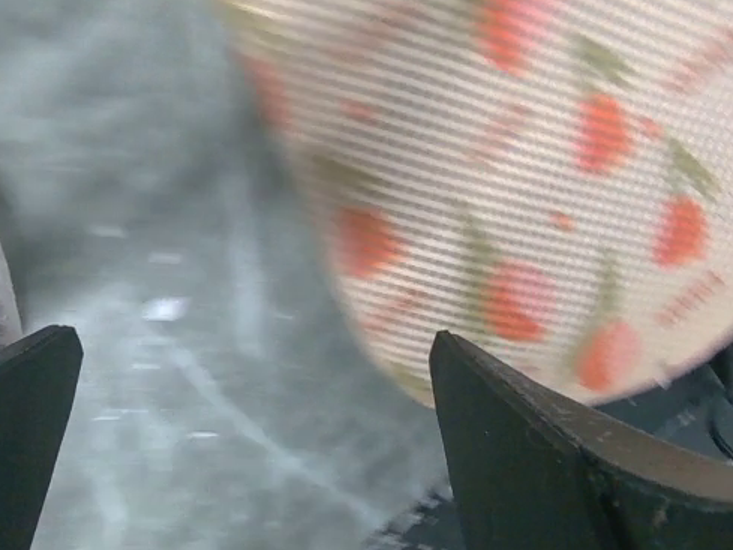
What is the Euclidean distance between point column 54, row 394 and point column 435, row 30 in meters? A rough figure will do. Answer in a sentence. As the crow flies, point column 54, row 394 to point column 435, row 30 is 0.12 m.
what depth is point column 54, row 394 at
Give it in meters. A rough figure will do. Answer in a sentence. Point column 54, row 394 has a depth from the camera of 0.13 m.
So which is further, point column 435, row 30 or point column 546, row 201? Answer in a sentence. Comparing how far point column 435, row 30 and point column 546, row 201 are from the camera, the farther is point column 546, row 201.
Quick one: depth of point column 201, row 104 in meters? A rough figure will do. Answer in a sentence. The distance from the camera to point column 201, row 104 is 0.17 m.
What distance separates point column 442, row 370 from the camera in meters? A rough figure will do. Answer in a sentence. The picture puts point column 442, row 370 at a depth of 0.14 m.
